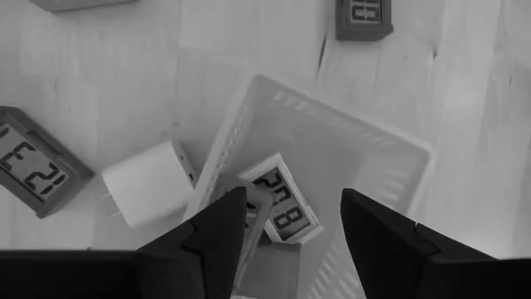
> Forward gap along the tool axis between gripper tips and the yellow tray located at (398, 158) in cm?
5.5 cm
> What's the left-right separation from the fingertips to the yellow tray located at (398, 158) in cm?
6.9 cm right
